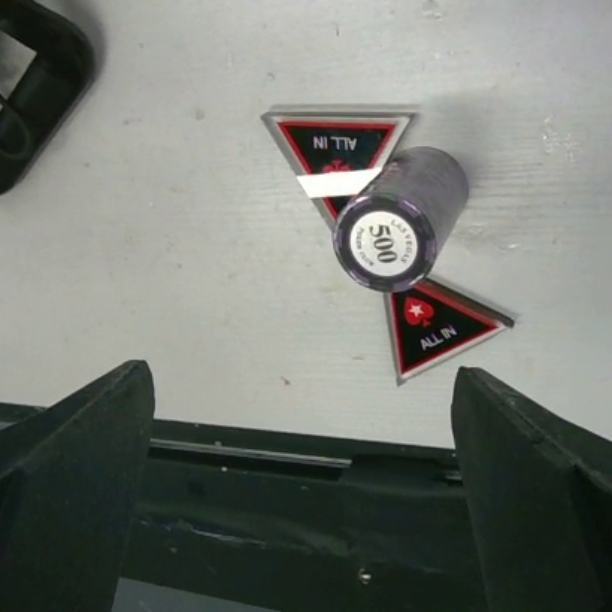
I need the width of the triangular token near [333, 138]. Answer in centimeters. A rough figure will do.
3 centimeters.

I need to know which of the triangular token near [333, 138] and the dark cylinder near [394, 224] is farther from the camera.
The triangular token.

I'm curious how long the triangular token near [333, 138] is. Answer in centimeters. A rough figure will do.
6 centimeters.

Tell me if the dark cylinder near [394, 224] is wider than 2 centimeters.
Yep.

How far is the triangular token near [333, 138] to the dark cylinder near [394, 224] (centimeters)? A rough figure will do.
8 centimeters.

